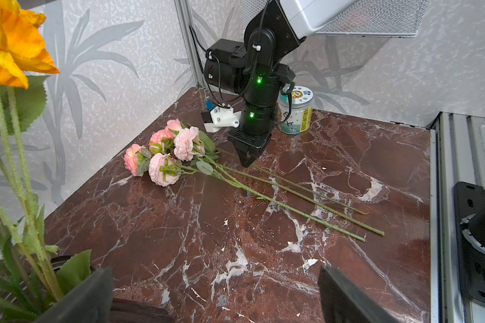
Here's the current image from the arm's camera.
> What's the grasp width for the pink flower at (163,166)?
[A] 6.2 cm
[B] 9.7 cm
[A] 6.2 cm
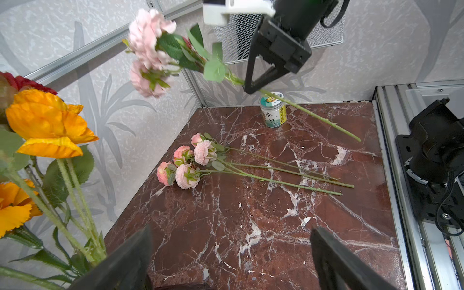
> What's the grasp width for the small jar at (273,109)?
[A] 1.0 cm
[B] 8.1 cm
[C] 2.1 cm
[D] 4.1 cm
[B] 8.1 cm
